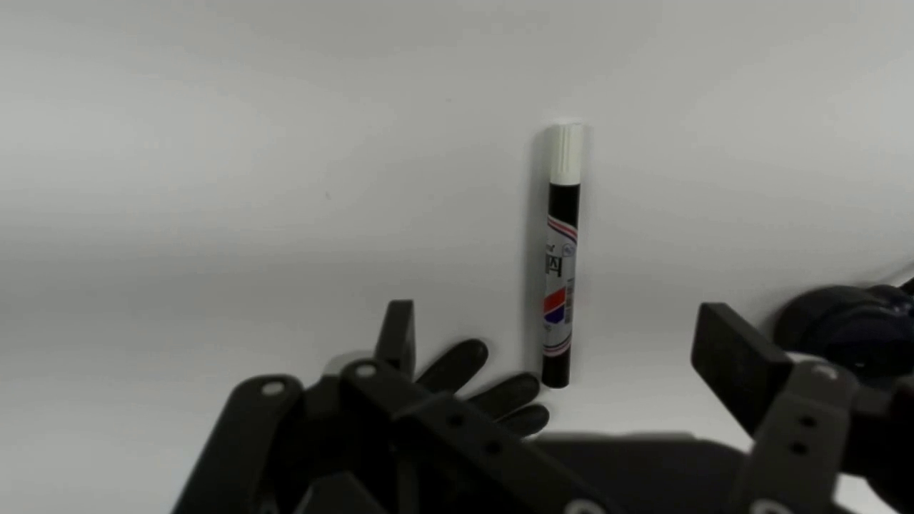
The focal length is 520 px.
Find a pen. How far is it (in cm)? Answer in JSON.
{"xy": [566, 138], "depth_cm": 25.1}
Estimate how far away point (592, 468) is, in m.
0.089
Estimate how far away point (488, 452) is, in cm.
8.4
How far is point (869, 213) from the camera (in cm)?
26.6
